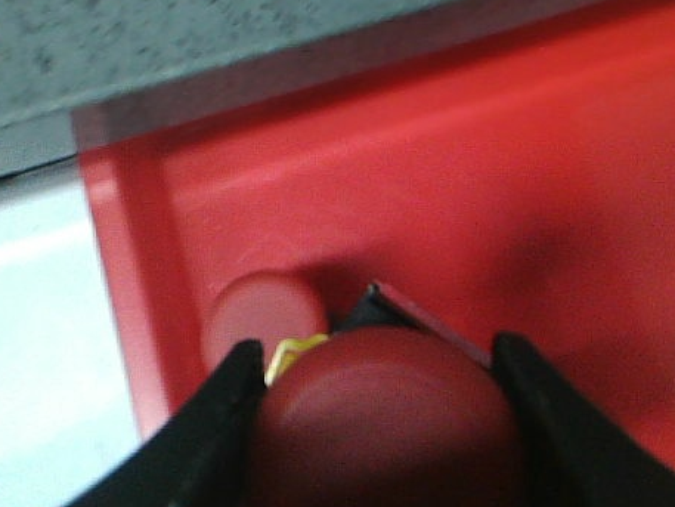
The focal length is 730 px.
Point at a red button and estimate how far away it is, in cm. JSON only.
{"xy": [384, 442], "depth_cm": 8.7}
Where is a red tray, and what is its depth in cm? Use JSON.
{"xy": [618, 200], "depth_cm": 30.2}
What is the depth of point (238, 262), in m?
0.29
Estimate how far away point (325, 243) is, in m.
0.30
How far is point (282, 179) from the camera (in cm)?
30.2
